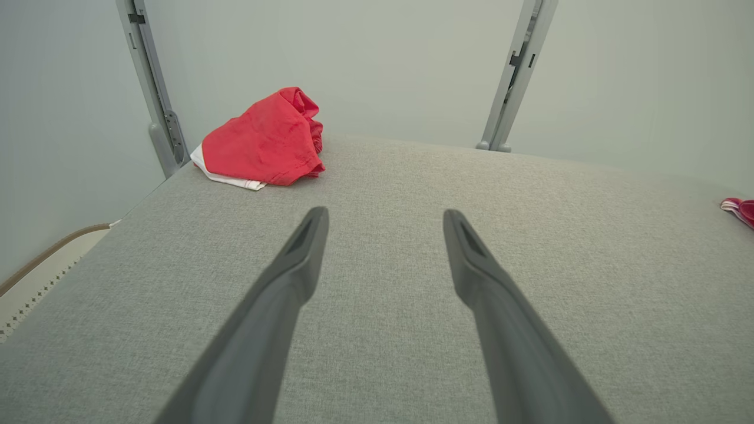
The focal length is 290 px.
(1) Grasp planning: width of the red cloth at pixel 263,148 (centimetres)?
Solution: 16.5 centimetres
